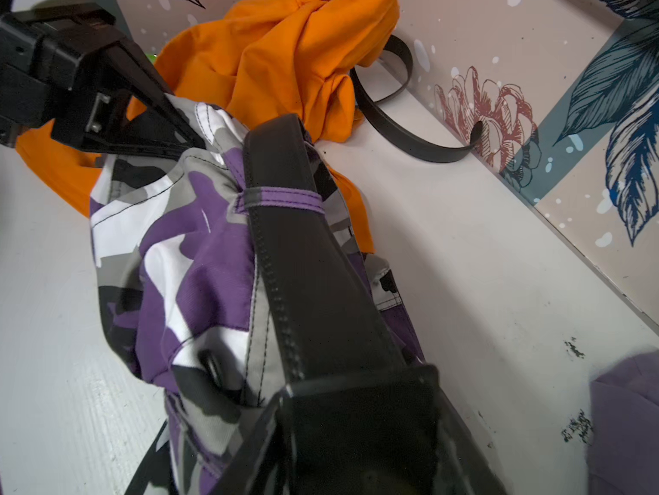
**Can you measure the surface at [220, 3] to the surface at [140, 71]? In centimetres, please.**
roughly 54.8 centimetres

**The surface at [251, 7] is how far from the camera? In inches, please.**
It's about 20.6 inches away.

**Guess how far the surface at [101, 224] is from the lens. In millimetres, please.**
Somewhere near 189 millimetres.

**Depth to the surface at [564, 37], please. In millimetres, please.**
The depth is 388 millimetres.

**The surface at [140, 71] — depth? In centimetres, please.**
Around 20.4 centimetres.

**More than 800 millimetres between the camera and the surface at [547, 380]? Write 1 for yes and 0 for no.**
0

